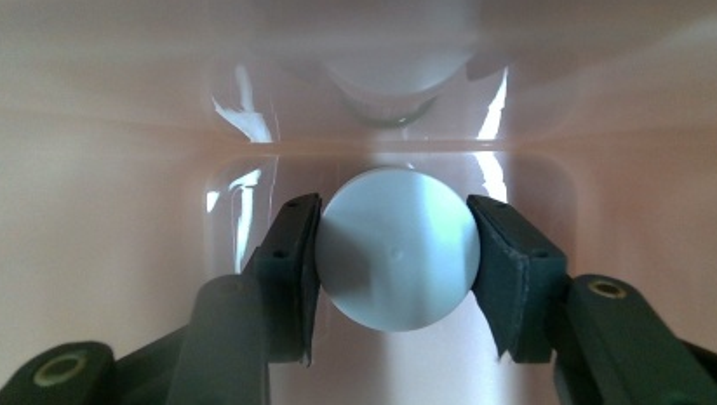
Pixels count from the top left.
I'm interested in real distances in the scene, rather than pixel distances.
Operator: Please give distance of the point at (288, 338) from the point at (202, 315).
Robot: 2.1 centimetres
Operator: The point at (288, 338) vs the point at (557, 199): is the first one nearer the camera?
a. No b. Yes
Robot: b. Yes
Operator: I need to know which is nearer the camera, the point at (202, 315) or the point at (112, 331).
a. the point at (112, 331) b. the point at (202, 315)
Robot: b. the point at (202, 315)
Operator: If I'm looking through this camera, how far away is the point at (267, 176)?
a. 30.3 centimetres b. 7.7 centimetres c. 3.9 centimetres d. 15.3 centimetres
Robot: d. 15.3 centimetres
Operator: What's the spatial distance between the point at (484, 353) and the point at (199, 188)?
a. 7.4 centimetres b. 13.3 centimetres
Robot: b. 13.3 centimetres
Operator: What's the depth of the point at (484, 353) in this frame?
a. 14.8 centimetres b. 26.3 centimetres
Robot: a. 14.8 centimetres
Operator: Next, the distance between the point at (557, 199) and the point at (267, 176).
a. 72.0 centimetres b. 11.2 centimetres c. 20.8 centimetres d. 38.7 centimetres
Robot: b. 11.2 centimetres
